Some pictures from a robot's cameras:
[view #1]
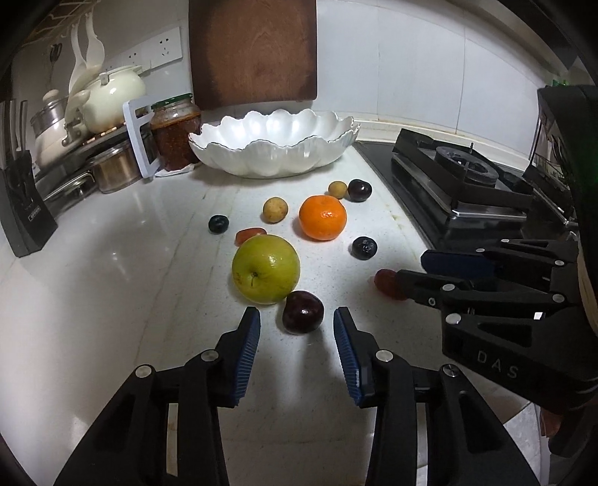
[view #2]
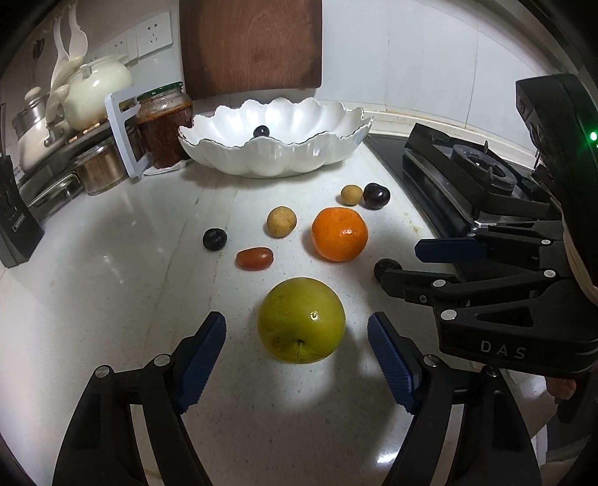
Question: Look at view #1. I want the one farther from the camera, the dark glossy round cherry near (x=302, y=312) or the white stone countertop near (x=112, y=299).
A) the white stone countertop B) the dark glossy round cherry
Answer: A

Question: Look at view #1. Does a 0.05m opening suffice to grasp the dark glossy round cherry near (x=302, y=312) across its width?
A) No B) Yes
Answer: B

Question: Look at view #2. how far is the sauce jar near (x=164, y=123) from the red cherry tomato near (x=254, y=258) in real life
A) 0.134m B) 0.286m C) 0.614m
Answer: B

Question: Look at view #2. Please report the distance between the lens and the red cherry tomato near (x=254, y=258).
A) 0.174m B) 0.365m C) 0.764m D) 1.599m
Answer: A

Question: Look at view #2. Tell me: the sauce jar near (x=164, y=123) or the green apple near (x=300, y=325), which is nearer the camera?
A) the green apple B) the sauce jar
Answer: A

